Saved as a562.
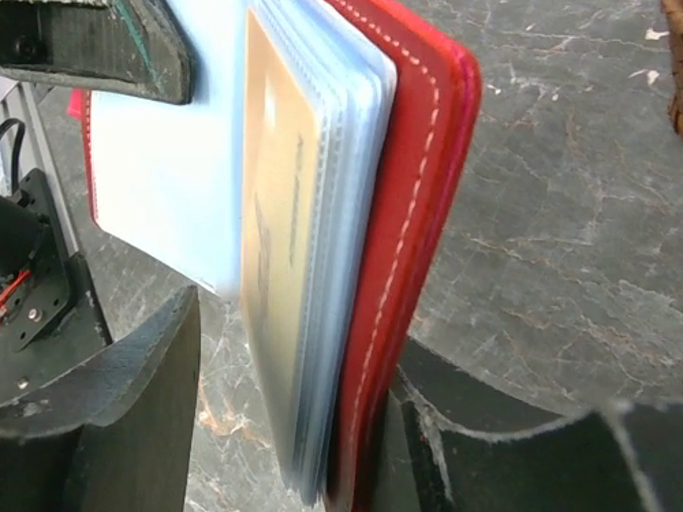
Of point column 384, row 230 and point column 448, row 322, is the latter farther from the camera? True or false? True
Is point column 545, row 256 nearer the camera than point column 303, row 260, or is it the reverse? Point column 303, row 260
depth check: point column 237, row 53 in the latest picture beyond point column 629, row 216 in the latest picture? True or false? False
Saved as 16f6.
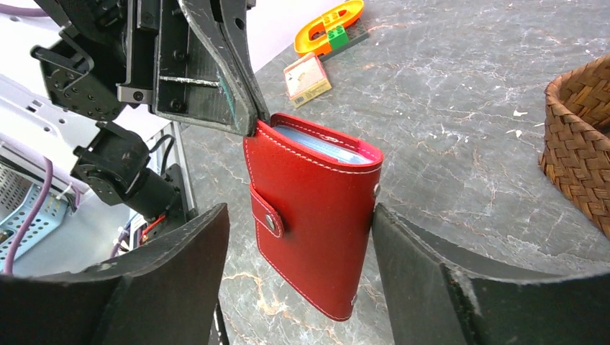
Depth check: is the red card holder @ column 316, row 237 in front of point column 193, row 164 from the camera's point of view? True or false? True
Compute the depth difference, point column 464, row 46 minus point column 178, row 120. 20.5 cm
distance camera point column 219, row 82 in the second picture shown 16.5 cm
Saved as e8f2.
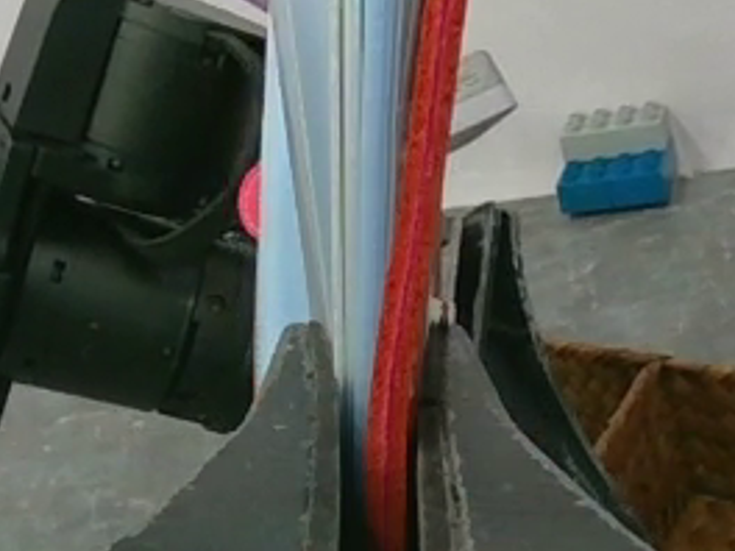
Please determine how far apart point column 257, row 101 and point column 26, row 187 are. 6.4 cm
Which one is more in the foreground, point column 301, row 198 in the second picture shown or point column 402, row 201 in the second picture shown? Point column 301, row 198 in the second picture shown
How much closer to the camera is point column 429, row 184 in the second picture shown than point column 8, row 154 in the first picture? 30.7 cm
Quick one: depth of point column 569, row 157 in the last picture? 74.4 cm
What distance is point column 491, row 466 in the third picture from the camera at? 9.8 cm
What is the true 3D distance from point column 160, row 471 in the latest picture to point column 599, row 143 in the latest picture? 32.6 cm
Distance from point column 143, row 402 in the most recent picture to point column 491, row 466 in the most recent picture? 24.8 cm
